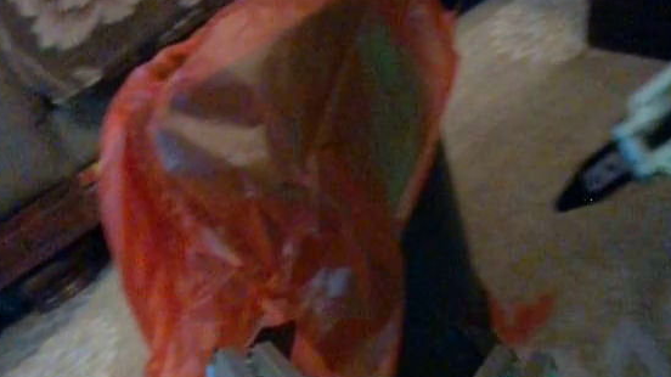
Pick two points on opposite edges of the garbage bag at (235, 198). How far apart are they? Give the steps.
Real size ~ 17.7 cm
Endpoints: (100, 172), (398, 231)
Size in pixels = sqrt((398 - 100)**2 + (231 - 172)**2) = 304 px
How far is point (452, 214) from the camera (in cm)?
33.2
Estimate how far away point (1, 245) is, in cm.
73.2
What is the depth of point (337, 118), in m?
0.21
